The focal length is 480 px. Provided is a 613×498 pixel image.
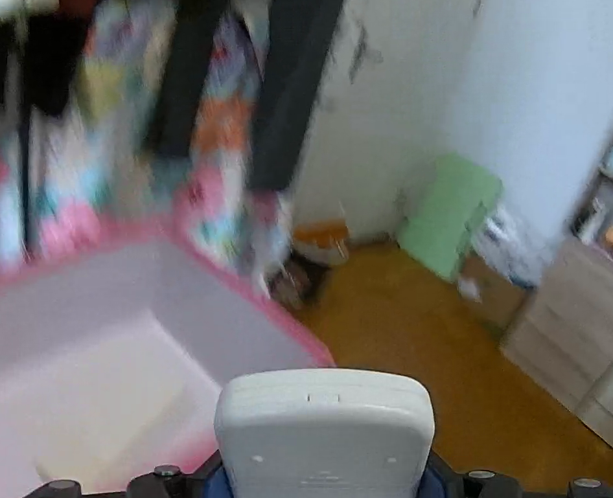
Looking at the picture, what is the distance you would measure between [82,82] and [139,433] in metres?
0.64

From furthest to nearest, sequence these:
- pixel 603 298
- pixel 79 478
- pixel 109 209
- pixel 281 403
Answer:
pixel 603 298 → pixel 109 209 → pixel 79 478 → pixel 281 403

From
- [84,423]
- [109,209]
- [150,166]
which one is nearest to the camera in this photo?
[84,423]

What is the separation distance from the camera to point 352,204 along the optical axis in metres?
2.24

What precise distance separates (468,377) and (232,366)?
1.57m

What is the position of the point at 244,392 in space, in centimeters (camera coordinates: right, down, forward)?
(-1.4, 3.1, 10.2)

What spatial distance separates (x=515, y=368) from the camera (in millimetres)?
1899

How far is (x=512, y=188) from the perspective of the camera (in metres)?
2.15

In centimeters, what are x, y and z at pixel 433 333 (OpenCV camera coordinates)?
(53.0, 34.2, 196.0)

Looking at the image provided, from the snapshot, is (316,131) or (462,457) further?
(316,131)

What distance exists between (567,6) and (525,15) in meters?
0.22

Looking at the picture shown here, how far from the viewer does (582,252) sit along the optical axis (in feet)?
5.52

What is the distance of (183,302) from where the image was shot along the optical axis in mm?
427

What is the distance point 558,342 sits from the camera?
1.77 meters

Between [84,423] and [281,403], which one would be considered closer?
[281,403]

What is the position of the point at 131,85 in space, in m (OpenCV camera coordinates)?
(-0.322, -0.317, 0.833)

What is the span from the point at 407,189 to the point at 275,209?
4.502ft

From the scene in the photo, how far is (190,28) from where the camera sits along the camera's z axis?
92.0cm

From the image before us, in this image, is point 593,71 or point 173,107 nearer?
point 173,107

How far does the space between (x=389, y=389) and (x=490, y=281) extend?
2.15 meters

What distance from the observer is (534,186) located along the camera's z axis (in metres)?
2.06

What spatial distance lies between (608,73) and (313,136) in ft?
4.25

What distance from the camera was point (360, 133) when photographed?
198.7 cm
